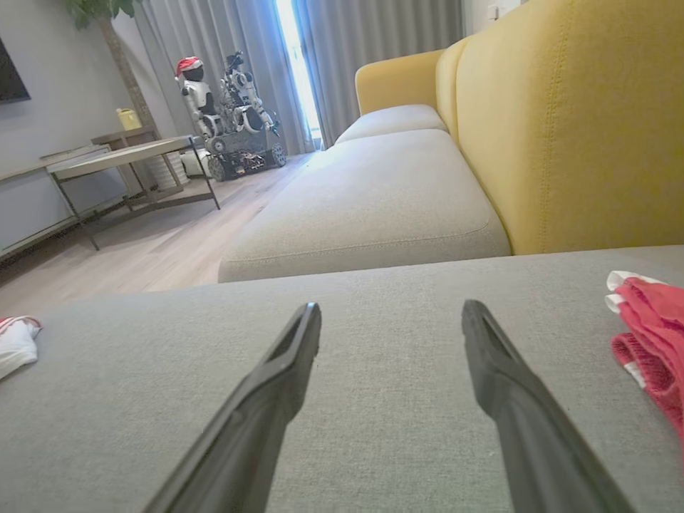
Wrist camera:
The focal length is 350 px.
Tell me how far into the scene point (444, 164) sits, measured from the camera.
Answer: ~925 mm
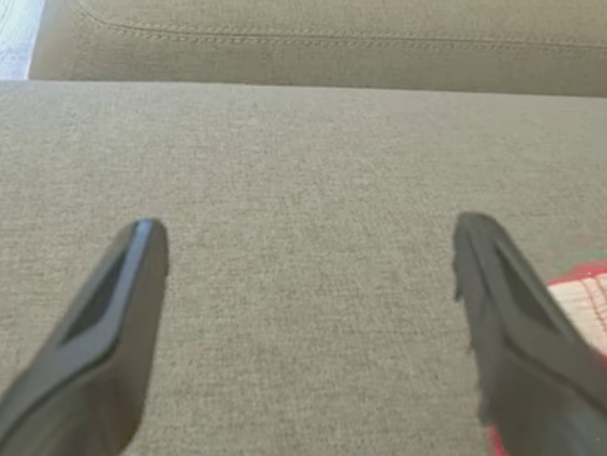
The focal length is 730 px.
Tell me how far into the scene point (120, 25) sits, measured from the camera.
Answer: ~510 mm
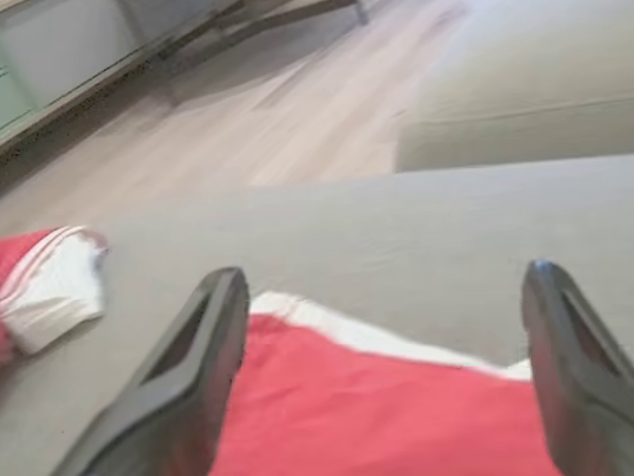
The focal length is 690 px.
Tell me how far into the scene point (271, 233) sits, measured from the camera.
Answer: ~434 mm
